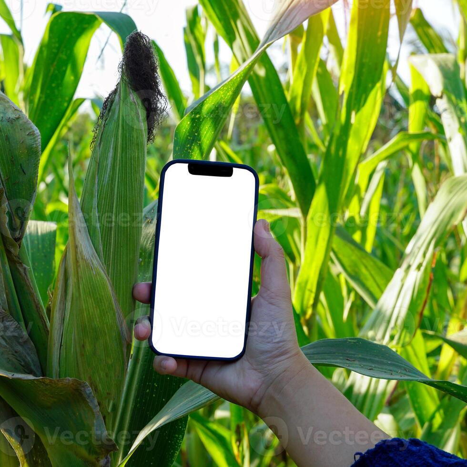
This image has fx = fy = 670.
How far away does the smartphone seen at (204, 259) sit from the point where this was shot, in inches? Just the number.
21.0
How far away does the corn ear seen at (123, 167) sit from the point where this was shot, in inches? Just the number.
18.4
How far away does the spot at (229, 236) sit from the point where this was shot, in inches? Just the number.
21.0
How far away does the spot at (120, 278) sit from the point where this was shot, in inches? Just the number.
18.6
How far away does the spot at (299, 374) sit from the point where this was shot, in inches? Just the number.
19.0
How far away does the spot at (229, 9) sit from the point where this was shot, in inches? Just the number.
23.8
